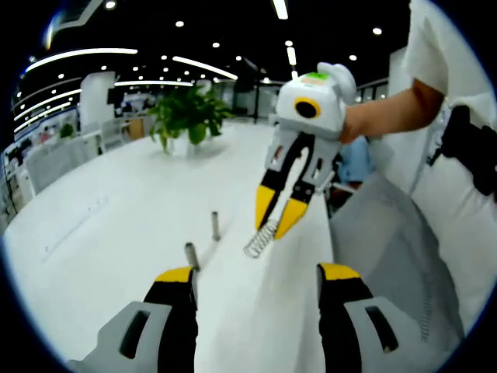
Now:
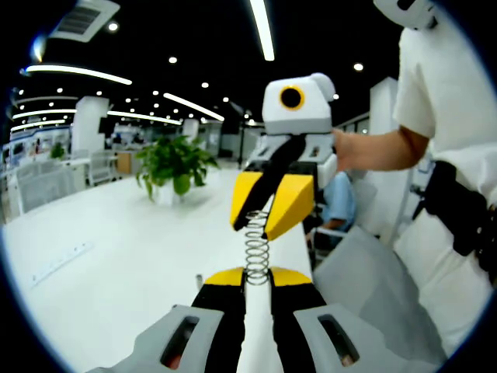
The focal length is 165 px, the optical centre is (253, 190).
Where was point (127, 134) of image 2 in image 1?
[137, 101]
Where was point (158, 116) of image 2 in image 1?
[168, 80]
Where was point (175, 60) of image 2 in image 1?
[181, 23]
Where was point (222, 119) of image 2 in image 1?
[235, 78]
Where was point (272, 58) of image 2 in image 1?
[286, 17]
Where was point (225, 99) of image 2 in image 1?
[238, 58]
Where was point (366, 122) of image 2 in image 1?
[384, 87]
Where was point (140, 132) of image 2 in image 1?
[150, 98]
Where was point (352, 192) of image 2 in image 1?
[369, 151]
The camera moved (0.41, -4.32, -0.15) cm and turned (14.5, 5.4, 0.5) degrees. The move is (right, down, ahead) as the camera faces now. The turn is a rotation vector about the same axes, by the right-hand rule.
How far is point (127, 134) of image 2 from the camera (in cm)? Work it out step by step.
In image 1: (137, 101)
Lens distortion: too large to triangulate
Estimated depth: about 405.6 cm
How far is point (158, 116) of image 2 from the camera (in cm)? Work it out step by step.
In image 1: (168, 80)
Lens distortion: too large to triangulate
Estimated depth: about 496.1 cm
